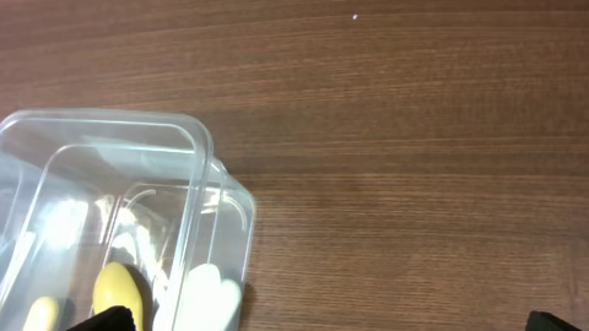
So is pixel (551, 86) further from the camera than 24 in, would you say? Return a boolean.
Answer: false
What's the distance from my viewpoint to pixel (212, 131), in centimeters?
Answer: approximately 31.2 cm
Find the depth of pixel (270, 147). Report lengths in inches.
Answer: approximately 11.6 in
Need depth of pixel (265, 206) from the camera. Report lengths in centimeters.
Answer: approximately 28.1 cm
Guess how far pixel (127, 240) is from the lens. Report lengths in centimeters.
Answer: approximately 29.8 cm
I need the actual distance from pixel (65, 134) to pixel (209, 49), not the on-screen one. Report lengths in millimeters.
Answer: approximately 142 mm
